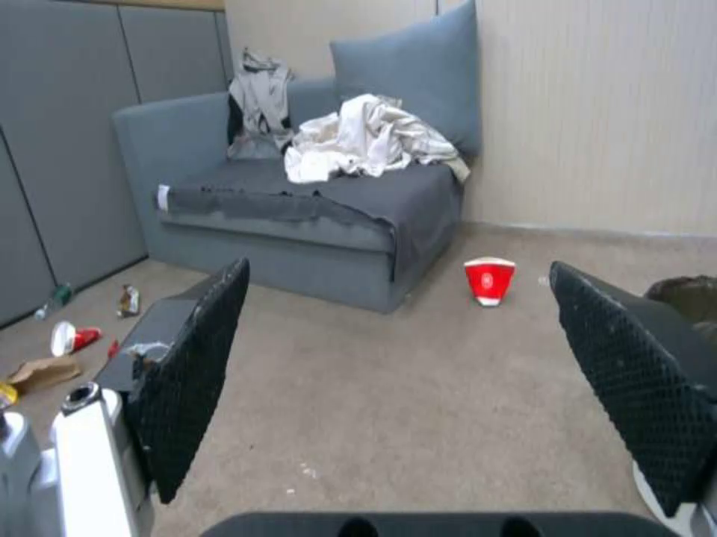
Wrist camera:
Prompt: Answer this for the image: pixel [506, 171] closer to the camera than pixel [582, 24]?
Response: no

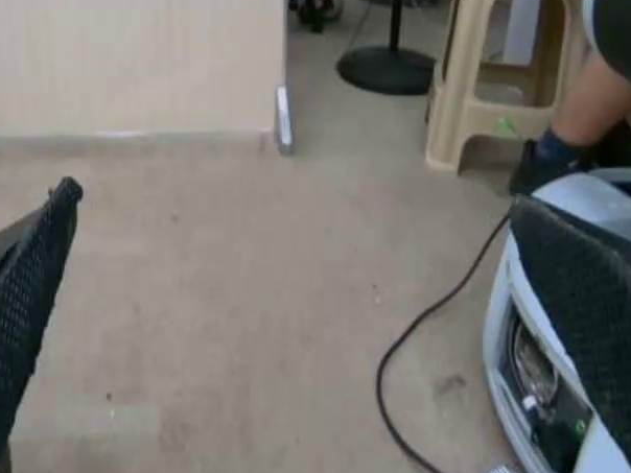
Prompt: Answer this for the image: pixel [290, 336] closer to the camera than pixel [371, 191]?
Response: yes

